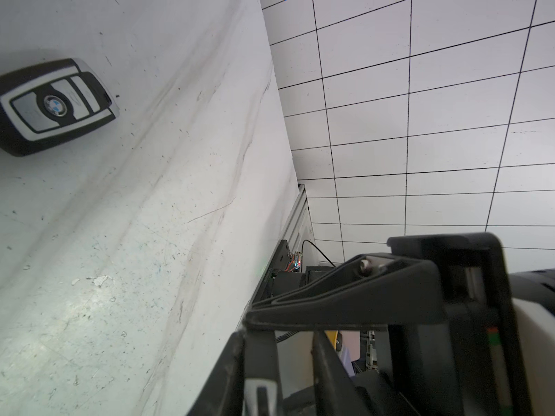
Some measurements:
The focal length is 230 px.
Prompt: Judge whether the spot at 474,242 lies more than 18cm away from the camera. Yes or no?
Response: no

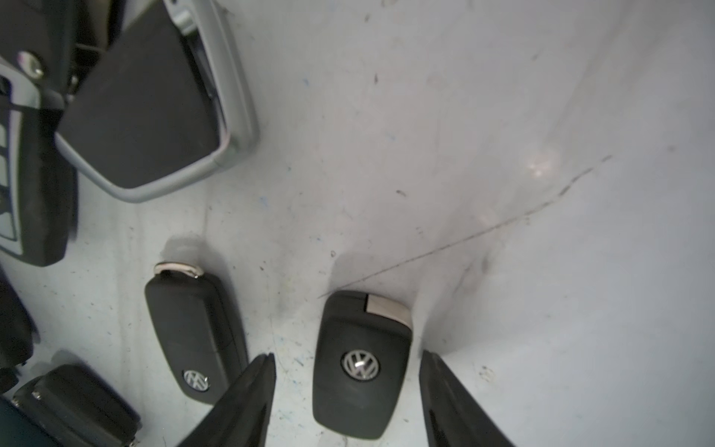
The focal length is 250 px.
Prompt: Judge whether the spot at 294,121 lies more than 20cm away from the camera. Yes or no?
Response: no

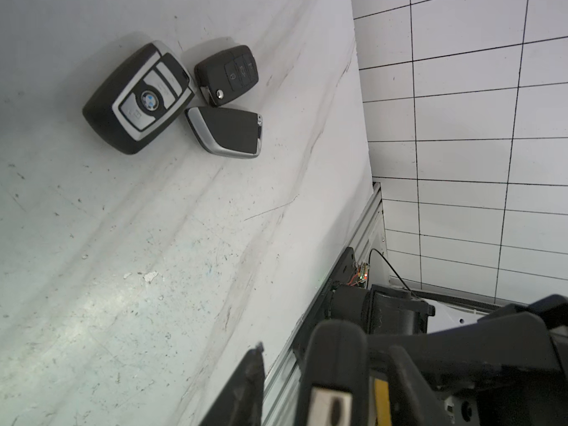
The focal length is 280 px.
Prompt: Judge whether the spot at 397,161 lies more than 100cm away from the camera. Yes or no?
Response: no

